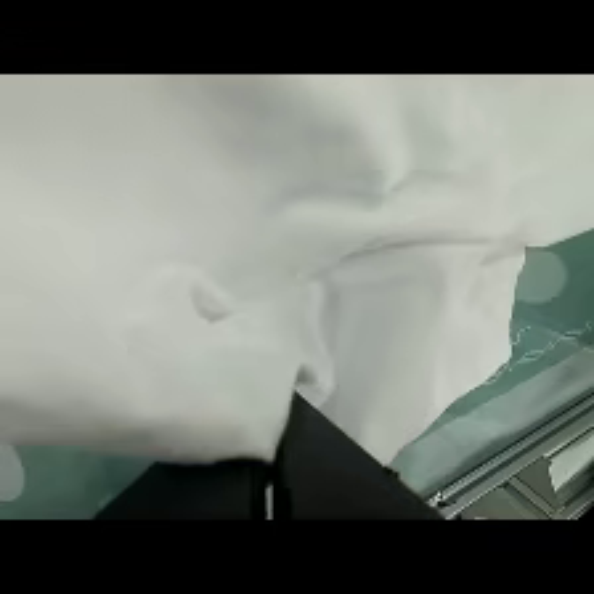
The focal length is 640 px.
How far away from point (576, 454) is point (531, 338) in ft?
0.570

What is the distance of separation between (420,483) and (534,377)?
84mm

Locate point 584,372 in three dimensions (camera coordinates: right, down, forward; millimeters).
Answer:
(183, 39, 379)

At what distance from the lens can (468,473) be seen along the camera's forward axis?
1.149ft

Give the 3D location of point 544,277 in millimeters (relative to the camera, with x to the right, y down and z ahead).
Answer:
(118, -13, 280)

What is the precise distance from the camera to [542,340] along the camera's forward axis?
316mm

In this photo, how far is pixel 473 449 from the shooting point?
337mm

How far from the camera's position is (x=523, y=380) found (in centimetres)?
32.9

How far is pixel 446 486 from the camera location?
0.342 m

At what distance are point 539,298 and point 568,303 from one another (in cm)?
3.3

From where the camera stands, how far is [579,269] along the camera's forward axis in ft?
0.980

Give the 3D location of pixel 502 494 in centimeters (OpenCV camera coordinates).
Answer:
(12.9, 10.8, 36.5)

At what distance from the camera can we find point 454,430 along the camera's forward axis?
0.310m

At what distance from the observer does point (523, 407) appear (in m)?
0.348

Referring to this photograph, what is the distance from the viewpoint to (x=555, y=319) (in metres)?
0.312
